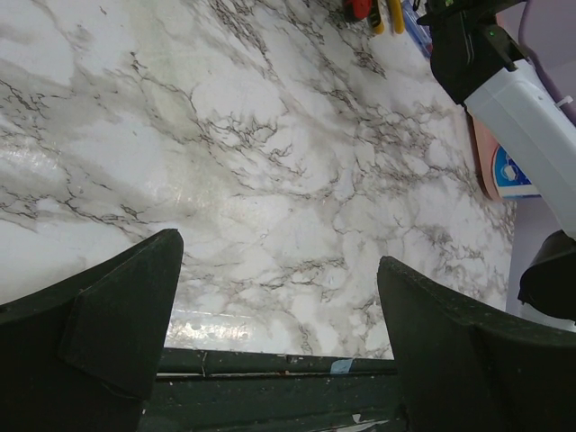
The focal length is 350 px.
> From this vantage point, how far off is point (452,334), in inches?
3.2in.
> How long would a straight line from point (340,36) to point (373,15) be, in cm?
7.0cm.
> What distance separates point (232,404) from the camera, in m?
0.336m.
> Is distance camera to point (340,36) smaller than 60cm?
Yes.
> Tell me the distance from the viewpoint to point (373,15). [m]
0.457m.
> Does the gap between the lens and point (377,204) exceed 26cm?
Yes.
